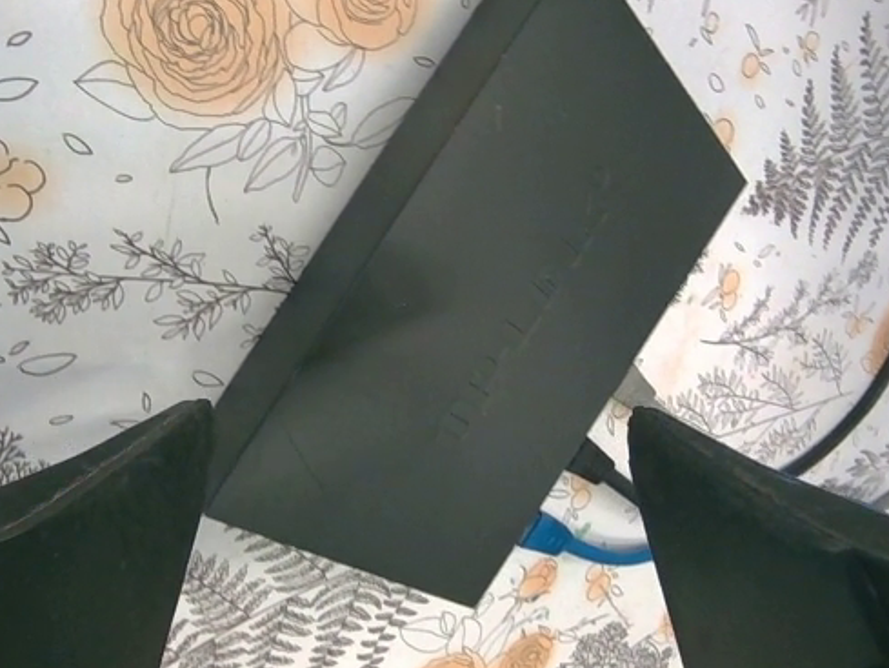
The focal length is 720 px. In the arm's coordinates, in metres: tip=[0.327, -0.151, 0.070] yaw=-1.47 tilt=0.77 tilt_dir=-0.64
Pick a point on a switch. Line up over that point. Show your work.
Switch: pixel (495, 255)
Spot straight below the gripper: (360, 379)
Gap right in the image ≈ 0.038 m
Gap up in the image ≈ 0.025 m
Image right, in the arm's axes = (cos(yaw), sin(yaw)) = (cos(-1.47), sin(-1.47)) = (0.101, -0.995)
Image up, in the arm's axes = (-sin(yaw), cos(yaw)) = (0.995, 0.101)
Move = gap right * image right + gap up * image up = 0.038 * (0.101, -0.995) + 0.025 * (0.995, 0.101) = (0.029, -0.035) m
Goal = tip + move = (0.327, -0.151) + (0.029, -0.035) = (0.356, -0.186) m
Length of the move = sqrt(0.029^2 + (-0.035)^2) = 0.045 m
Lined up before moving (within 0.02 m)? 0.045 >= 0.02, so no
